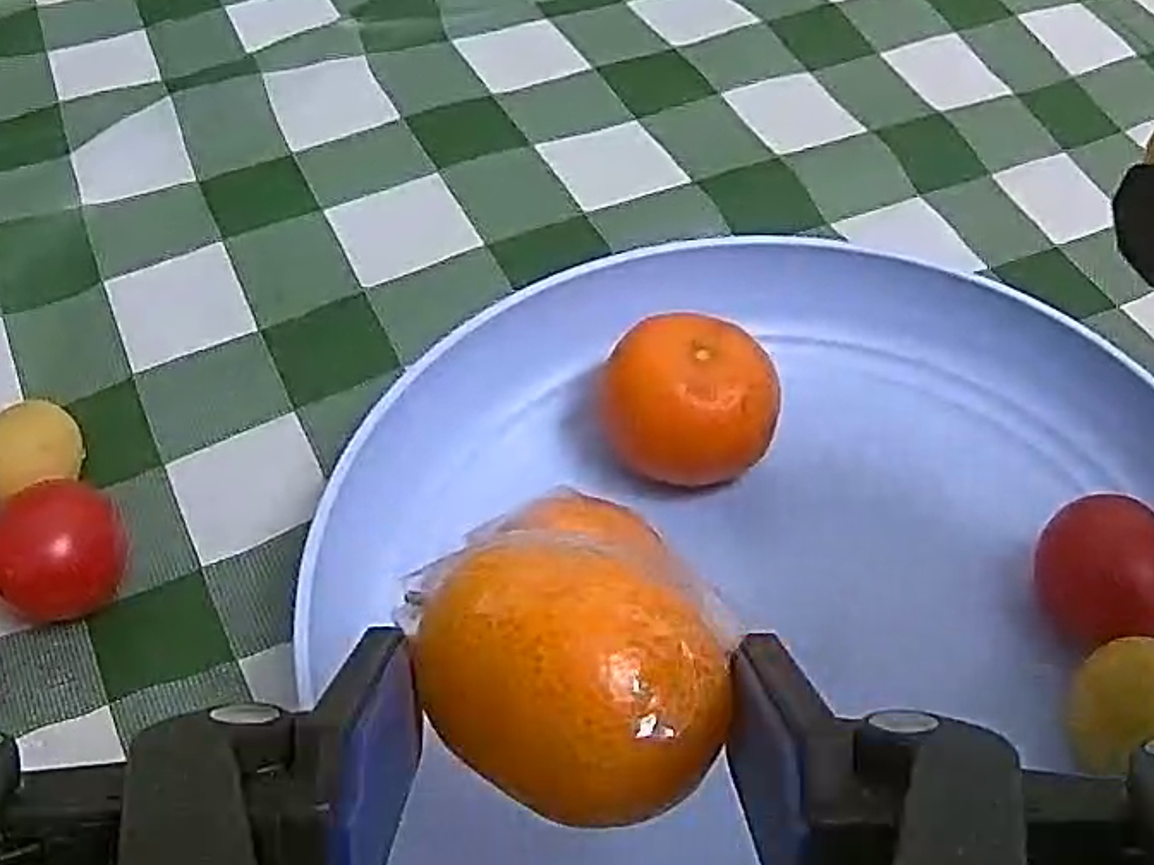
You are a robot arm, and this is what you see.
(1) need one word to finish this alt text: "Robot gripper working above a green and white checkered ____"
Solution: Tablecloth
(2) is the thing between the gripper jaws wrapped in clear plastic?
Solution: Yes, clear plastic wrap
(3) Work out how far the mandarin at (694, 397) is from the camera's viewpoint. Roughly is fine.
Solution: Measured from the camera, the mandarin at (694, 397) is 256 mm away.
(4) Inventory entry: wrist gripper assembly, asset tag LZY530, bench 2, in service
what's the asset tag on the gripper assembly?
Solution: LZY530
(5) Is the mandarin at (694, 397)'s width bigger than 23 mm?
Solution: yep
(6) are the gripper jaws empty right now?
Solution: No, they're holding something
